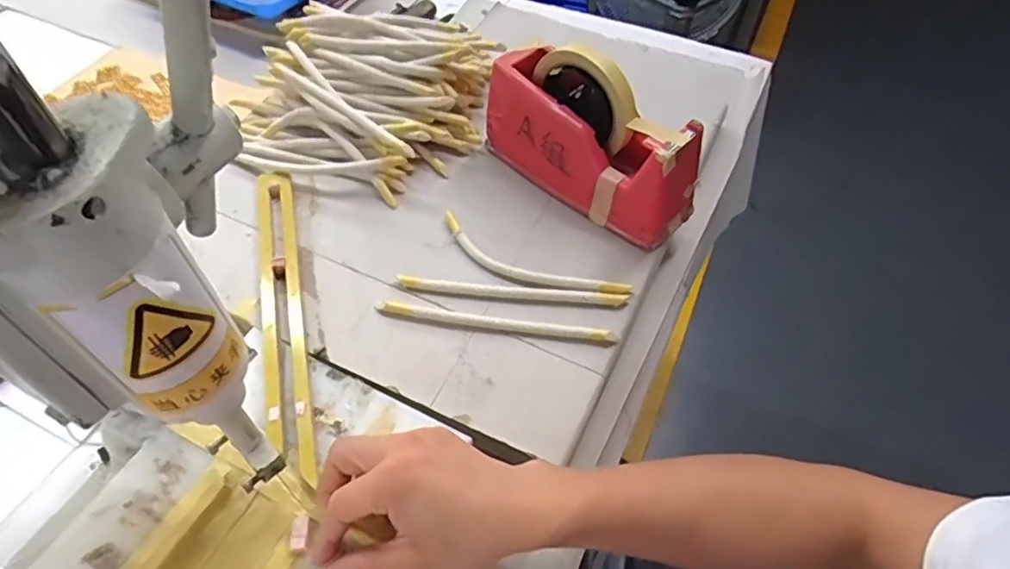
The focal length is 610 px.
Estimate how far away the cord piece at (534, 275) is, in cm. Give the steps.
Endpoints: (444, 217), (632, 294)
True span ≈ 17.1 cm
Span in the image = √((632 − 444)² + (294 − 217)²) = 203 px
Distance from the camera = focal length × true span ÷ span in the image = 610 × 17.1 ÷ 203 = 51.4 cm
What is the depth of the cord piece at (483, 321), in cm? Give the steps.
Endpoints: (374, 308), (618, 339)
True span ≈ 19.4 cm
Span in the image = √((618 − 374)² + (339 − 308)²) = 246 px
Distance from the camera = focal length × true span ÷ span in the image = 610 × 19.4 ÷ 246 = 48.1 cm
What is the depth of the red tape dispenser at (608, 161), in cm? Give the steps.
Endpoints: (492, 68), (693, 207)
True span ≈ 21.4 cm
Span in the image = √((693 − 492)² + (207 − 68)²) = 244 px
Distance from the camera = focal length × true span ÷ span in the image = 610 × 21.4 ÷ 244 = 53.5 cm
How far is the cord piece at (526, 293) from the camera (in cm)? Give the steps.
Endpoints: (395, 283), (627, 303)
True span ≈ 19.1 cm
Span in the image = √((627 − 395)² + (303 − 283)²) = 233 px
Distance from the camera = focal length × true span ÷ span in the image = 610 × 19.1 ÷ 233 = 50.0 cm
